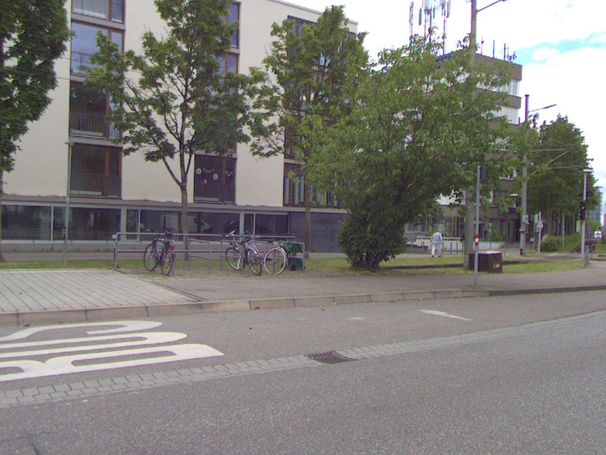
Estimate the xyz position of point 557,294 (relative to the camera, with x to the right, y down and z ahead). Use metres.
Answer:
(6.15, 1.56, 14.53)

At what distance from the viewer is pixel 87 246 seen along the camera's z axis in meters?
23.3

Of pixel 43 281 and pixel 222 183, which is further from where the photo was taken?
pixel 222 183

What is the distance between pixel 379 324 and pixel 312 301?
1875 mm

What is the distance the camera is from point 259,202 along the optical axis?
29118 mm

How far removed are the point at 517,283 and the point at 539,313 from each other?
13.1 ft

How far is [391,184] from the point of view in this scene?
1625 cm

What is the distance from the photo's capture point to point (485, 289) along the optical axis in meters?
14.2

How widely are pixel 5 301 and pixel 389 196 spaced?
1196 cm

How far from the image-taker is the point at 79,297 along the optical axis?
8.56m

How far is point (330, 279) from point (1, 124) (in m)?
11.0

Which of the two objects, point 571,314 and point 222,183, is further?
point 222,183

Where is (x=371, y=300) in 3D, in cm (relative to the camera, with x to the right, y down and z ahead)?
(133, 141, 1132)

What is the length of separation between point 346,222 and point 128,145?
30.7ft

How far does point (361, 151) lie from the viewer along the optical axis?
14050 mm

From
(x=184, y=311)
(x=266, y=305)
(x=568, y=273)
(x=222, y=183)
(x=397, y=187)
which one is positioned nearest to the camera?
(x=184, y=311)

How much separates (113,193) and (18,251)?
21.4ft

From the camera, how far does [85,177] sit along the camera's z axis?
27.1 meters

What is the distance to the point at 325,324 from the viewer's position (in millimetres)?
8525

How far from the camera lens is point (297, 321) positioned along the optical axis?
28.1 feet

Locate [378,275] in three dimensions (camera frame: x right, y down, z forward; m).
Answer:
(1.90, 1.19, 14.61)

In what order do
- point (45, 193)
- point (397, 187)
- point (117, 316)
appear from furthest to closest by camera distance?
point (45, 193)
point (397, 187)
point (117, 316)

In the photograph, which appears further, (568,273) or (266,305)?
(568,273)
